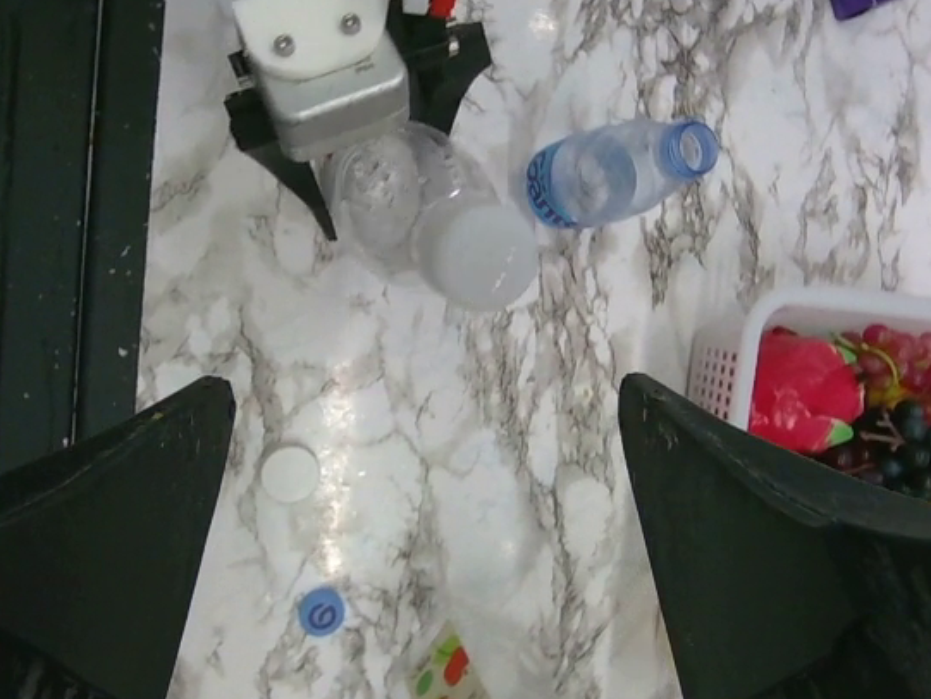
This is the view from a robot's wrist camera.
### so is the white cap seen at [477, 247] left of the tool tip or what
No

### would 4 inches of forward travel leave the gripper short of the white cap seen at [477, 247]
No

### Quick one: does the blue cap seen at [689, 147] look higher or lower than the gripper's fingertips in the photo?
Higher

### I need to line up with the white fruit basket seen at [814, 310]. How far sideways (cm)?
Right: 26.4 centimeters

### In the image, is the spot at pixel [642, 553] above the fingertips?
No

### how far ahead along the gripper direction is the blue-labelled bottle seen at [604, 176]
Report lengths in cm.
23.1 centimeters

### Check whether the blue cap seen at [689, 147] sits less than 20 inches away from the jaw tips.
Yes

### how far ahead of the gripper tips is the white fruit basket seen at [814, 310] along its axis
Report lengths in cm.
21.6 centimeters

